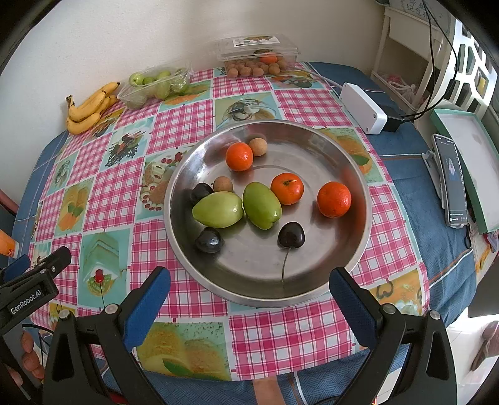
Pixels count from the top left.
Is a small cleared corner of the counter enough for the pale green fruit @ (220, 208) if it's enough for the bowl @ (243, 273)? Yes
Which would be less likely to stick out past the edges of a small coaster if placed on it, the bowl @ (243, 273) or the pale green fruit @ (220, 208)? The pale green fruit
